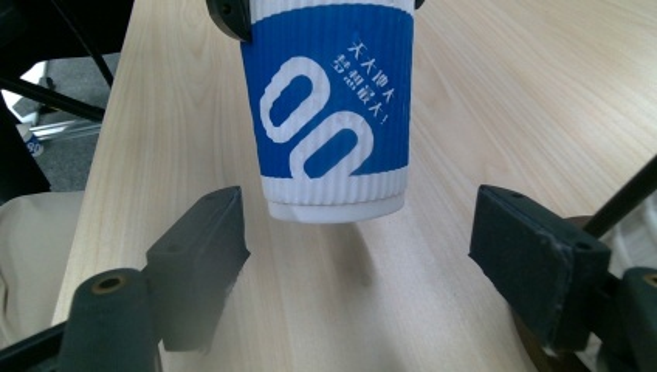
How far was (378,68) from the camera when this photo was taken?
4.18 inches

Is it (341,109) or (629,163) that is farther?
(629,163)

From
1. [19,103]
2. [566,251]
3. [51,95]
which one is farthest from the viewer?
[19,103]

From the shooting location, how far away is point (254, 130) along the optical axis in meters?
0.12

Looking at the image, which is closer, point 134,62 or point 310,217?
point 310,217

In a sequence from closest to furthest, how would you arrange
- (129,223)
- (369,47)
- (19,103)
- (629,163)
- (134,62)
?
(369,47) < (129,223) < (629,163) < (134,62) < (19,103)

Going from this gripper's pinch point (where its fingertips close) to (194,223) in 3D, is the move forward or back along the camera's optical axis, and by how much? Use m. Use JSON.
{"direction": "back", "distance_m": 0.034}

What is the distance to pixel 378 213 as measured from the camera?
0.12 meters

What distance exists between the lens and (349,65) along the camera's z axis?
0.10m

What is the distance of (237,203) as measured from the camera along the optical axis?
0.306ft

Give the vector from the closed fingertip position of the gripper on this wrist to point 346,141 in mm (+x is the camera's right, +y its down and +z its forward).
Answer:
(-3, -21, -4)

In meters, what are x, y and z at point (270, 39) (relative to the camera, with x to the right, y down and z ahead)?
(-0.018, -0.046, 0.107)

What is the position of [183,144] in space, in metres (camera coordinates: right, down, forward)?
(-0.099, -0.028, 0.230)

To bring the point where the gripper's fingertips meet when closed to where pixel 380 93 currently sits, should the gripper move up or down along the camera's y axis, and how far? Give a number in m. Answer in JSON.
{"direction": "up", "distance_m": 0.036}

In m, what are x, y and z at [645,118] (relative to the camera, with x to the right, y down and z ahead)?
(0.227, -0.048, 0.240)

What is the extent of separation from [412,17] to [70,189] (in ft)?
4.08

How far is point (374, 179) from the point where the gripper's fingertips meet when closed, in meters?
0.01

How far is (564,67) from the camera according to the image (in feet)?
0.92

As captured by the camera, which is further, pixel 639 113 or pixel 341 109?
pixel 639 113

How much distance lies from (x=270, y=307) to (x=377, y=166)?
0.09 meters

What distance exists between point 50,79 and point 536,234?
182.5cm

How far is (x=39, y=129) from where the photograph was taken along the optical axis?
1.18 meters

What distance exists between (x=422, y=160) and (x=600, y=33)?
251mm

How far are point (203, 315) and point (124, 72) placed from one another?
294 millimetres

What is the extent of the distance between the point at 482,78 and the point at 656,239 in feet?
0.67

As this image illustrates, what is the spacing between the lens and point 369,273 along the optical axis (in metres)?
0.17

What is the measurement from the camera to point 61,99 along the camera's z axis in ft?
3.72
